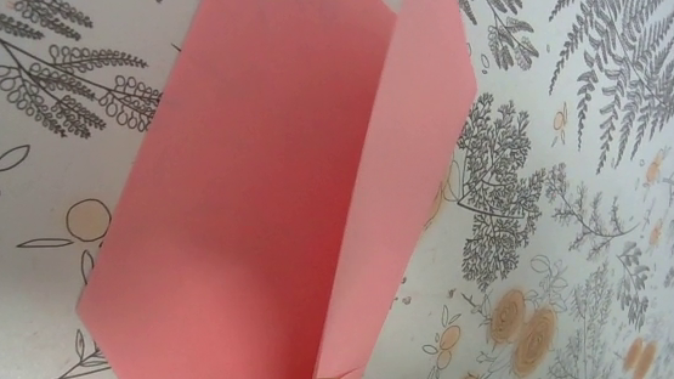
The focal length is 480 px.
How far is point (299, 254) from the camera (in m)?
0.130
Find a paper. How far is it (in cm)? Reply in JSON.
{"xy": [210, 298], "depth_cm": 11.9}
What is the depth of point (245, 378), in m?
0.132
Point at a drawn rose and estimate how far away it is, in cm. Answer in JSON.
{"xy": [534, 341], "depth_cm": 24.9}
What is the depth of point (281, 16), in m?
0.110
